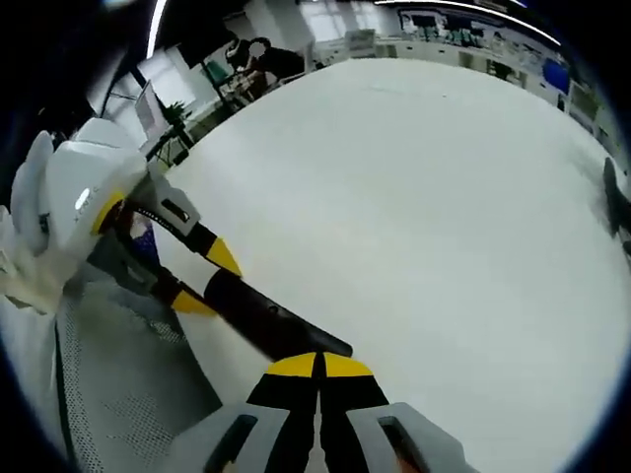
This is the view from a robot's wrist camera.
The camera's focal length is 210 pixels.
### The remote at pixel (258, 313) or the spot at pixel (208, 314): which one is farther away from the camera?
the spot at pixel (208, 314)

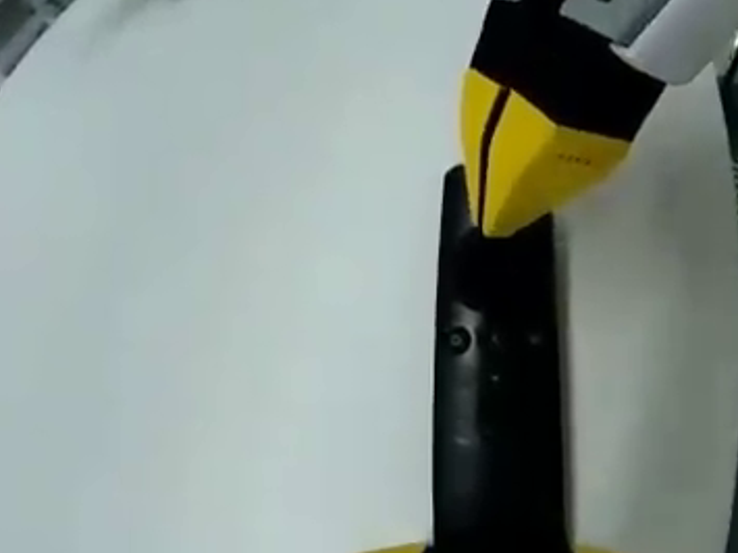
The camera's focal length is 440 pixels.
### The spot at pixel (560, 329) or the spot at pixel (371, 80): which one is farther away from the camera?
the spot at pixel (371, 80)

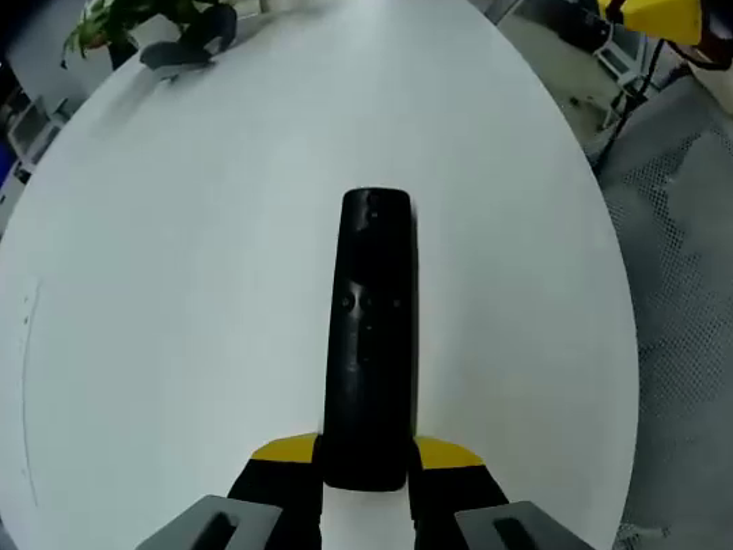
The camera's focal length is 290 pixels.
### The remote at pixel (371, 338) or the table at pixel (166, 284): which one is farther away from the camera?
the table

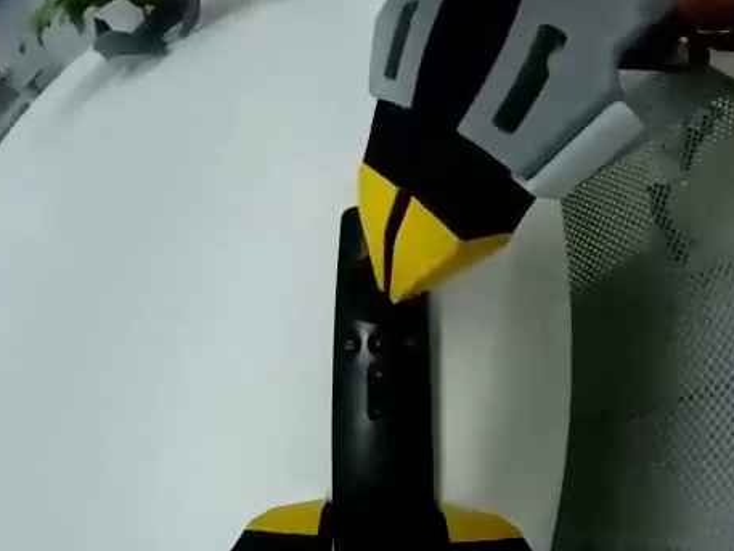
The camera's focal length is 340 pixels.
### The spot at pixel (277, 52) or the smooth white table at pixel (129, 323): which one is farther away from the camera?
the spot at pixel (277, 52)

